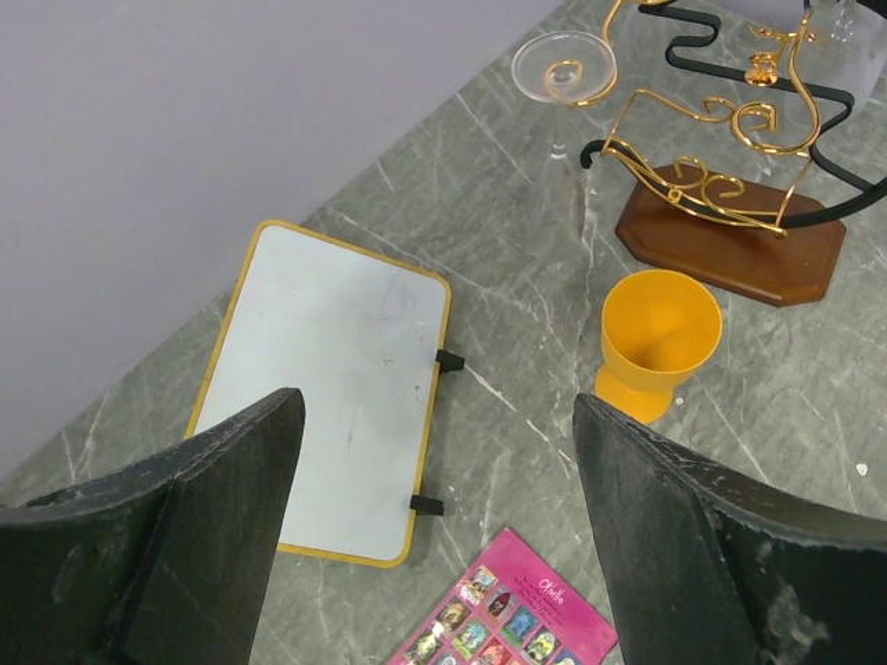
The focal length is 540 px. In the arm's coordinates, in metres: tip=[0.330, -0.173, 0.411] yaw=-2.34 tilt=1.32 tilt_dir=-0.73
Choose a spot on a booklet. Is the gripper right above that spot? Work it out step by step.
Booklet: pixel (509, 613)
Going straight down, the gripper lands at: (520, 537)
Error right in the image: about -0.012 m
Error up in the image: about -0.062 m
Image right, in the arm's axes = (cos(yaw), sin(yaw)) = (cos(-2.34), sin(-2.34)) = (-0.696, -0.718)
Image up, in the arm's axes = (-sin(yaw), cos(yaw)) = (0.718, -0.696)
Move = error right * image right + error up * image up = -0.012 * (-0.696, -0.718) + (-0.062) * (0.718, -0.696) = (-0.036, 0.052) m
New position = tip + move = (0.330, -0.173) + (-0.036, 0.052) = (0.294, -0.121) m
Distance to move = sqrt((-0.036)^2 + 0.052^2) = 0.063 m
Lined up (within 0.02 m)? 0.063 >= 0.02, so no
